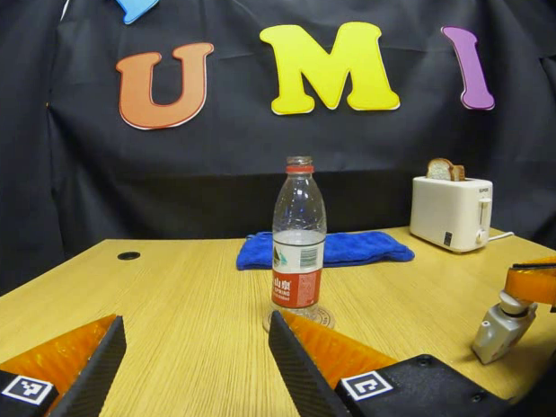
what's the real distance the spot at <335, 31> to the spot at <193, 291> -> It's about 75.8 cm.
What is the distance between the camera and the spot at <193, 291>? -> About 40.5 cm from the camera.
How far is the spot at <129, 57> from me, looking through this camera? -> About 65.3 cm from the camera.
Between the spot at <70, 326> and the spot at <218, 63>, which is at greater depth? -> Farther: the spot at <218, 63>
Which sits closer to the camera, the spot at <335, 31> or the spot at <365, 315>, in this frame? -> The spot at <365, 315>.
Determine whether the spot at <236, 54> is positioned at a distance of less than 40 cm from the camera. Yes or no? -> no
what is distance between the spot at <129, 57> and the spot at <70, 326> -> Just about 80.7 cm.
